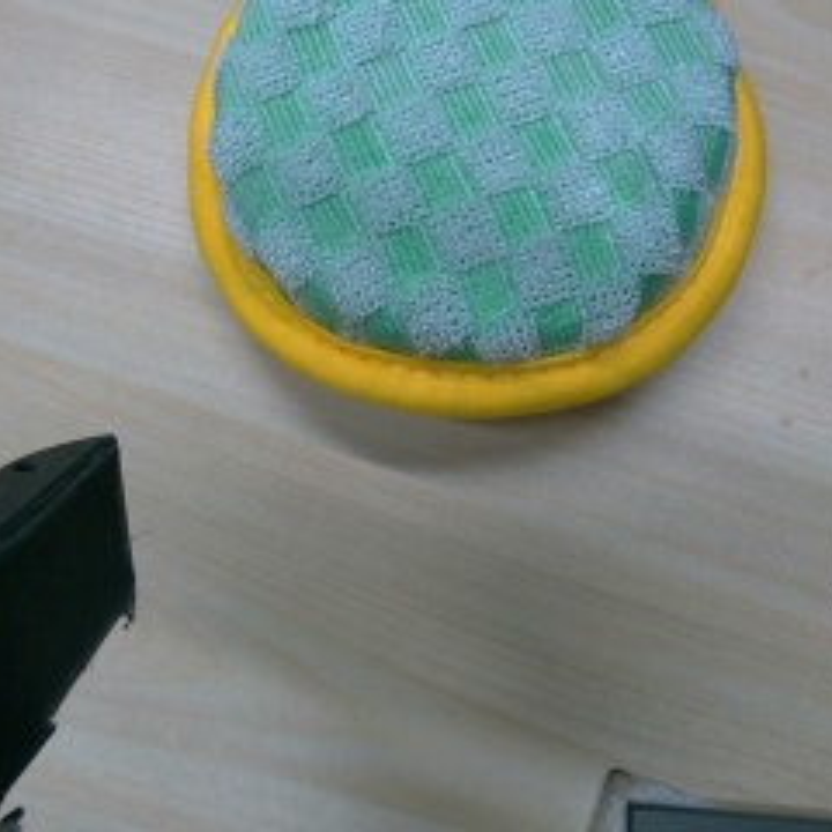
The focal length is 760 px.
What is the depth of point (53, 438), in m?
0.160
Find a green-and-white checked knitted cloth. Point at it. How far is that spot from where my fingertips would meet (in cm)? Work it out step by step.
Where the fingertips would meet: pixel (481, 459), depth ≈ 11.2 cm
Green-and-white checked knitted cloth: pixel (469, 147), depth ≈ 14.1 cm
Forward = object depth − fingertip depth = 14.1 − 11.2 = 2.9 cm
Right of the fingertips ≈ 0.0 cm
Down from the fingertips ≈ -5.7 cm
Straight-line distance = √(forward² + right² + down²) = √(2.9² + 0.0² + (-5.7)²) = 6.4 cm
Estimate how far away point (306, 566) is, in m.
0.151
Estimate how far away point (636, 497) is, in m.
0.153
